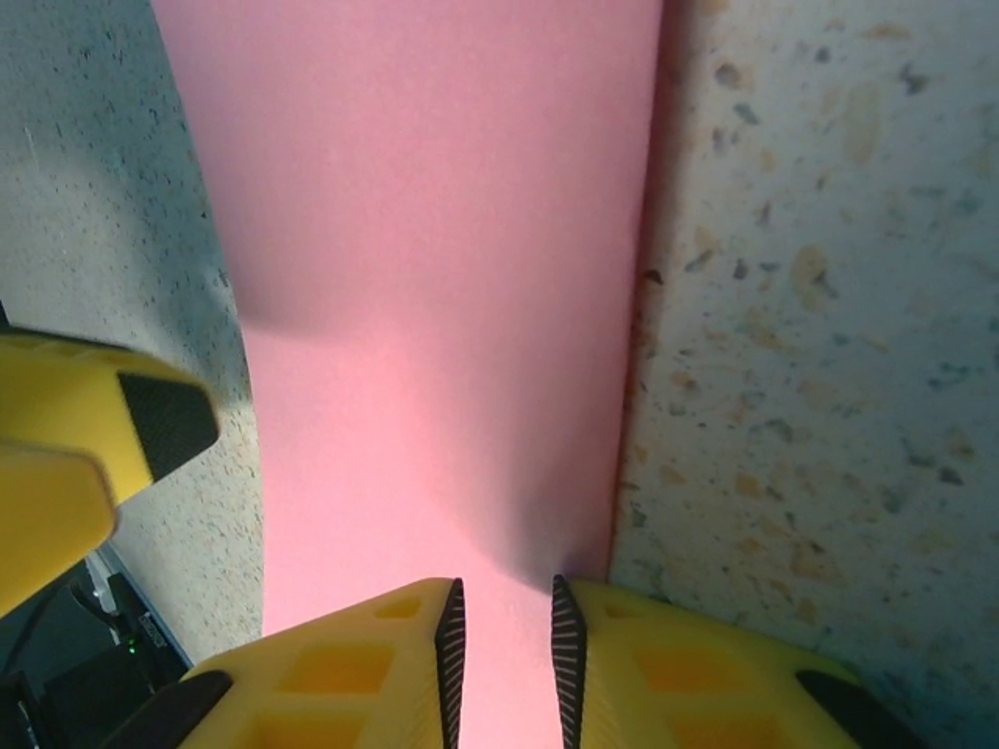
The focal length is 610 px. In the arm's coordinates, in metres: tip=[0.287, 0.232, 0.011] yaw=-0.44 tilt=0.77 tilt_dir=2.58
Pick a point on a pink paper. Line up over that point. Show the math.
Pink paper: at (425, 164)
Where the gripper would land: (538, 586)
Offset right in the picture: about -0.021 m
Offset up in the picture: about 0.063 m
Picture right, in the arm's axes = (cos(yaw), sin(yaw)) = (cos(-0.44), sin(-0.44)) = (0.905, -0.426)
Picture up, in the arm's axes = (-sin(yaw), cos(yaw)) = (0.426, 0.905)
Move = offset right * picture right + offset up * picture up = -0.021 * (0.905, -0.426) + 0.063 * (0.426, 0.905) = (0.008, 0.066) m
New position = tip + move = (0.287, 0.232) + (0.008, 0.066) = (0.295, 0.298) m
Distance to move = sqrt(0.008^2 + 0.066^2) = 0.066 m
Lined up before the move (within 0.02 m)? 0.066 >= 0.02, so no
